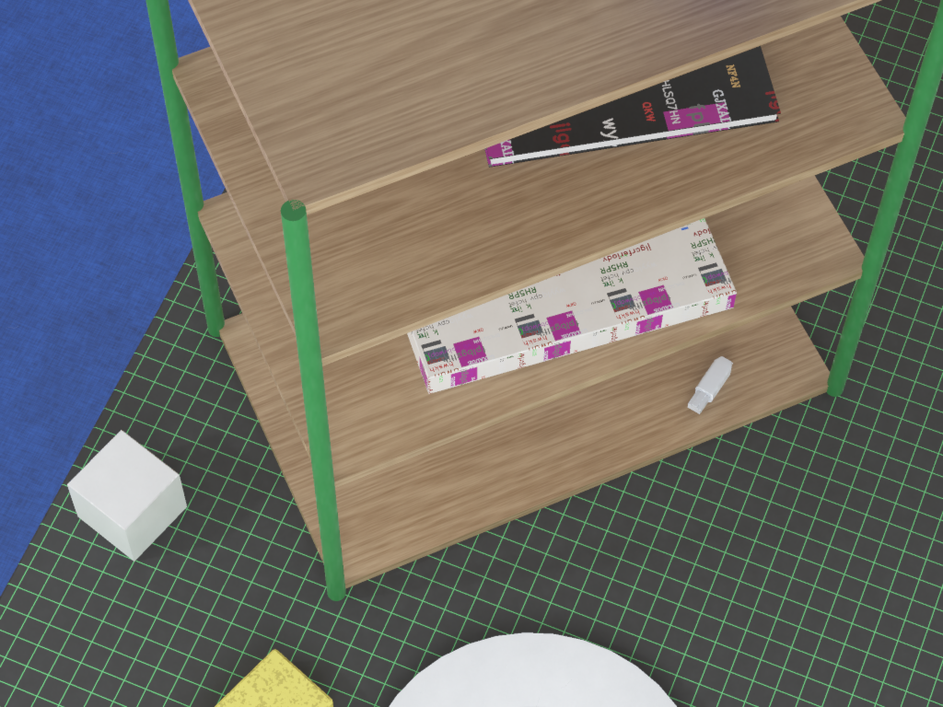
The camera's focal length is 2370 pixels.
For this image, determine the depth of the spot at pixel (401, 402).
1.69 metres.
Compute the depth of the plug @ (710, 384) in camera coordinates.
1.89 metres.
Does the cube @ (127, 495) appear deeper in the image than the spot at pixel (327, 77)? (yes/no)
Yes.
